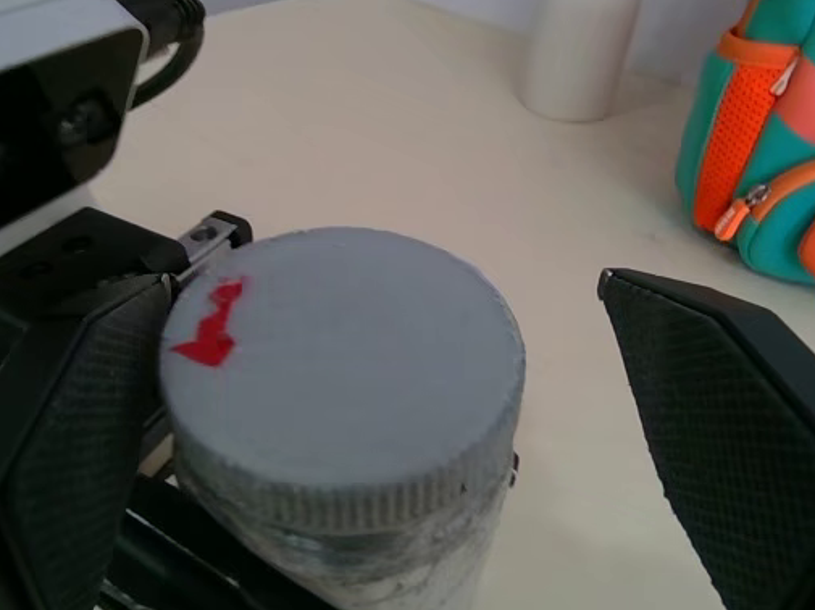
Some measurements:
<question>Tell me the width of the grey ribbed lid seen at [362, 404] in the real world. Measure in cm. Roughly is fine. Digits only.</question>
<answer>4</answer>
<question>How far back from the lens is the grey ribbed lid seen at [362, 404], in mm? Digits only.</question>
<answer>74</answer>
